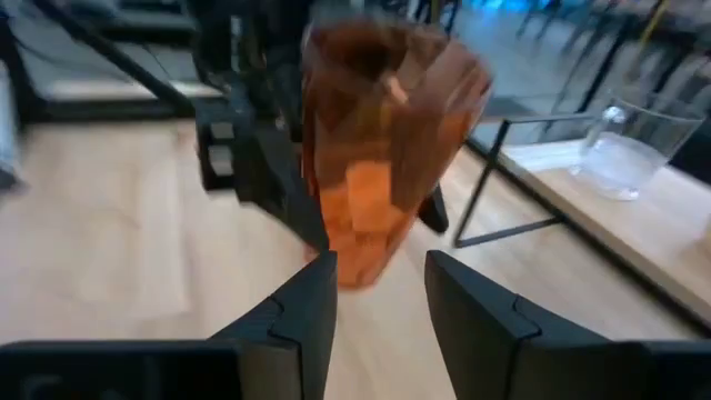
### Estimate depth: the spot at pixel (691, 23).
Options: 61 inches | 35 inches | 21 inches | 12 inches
61 inches

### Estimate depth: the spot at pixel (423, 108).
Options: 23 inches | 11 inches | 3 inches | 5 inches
5 inches

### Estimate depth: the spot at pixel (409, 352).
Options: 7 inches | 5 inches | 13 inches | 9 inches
13 inches

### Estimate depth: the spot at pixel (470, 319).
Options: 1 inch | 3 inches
3 inches

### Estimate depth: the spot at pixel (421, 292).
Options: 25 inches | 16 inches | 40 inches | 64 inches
16 inches

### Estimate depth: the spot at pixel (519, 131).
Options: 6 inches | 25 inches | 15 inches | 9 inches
15 inches

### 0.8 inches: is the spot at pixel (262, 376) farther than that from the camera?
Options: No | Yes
Yes

